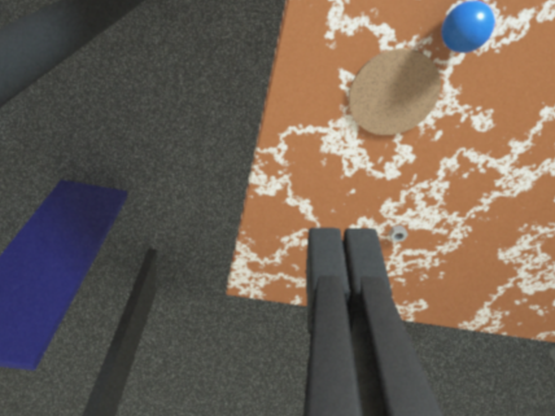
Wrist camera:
The nut at [400, 232] is further than the coaster at [394, 91] by how much?
1. 19 centimeters
2. 12 centimeters
2
Pixel [149, 171] is further than the ball at [468, 26] by how much?
1. 130 centimeters
2. 501 centimeters
3. 255 centimeters
4. 67 centimeters
1
Pixel [106, 74] is further than pixel [435, 61] by how much?
1. 97 centimeters
2. 155 centimeters
1
Is pixel [145, 141] in excess of 70 centimeters from the lens?
1. Yes
2. No
1
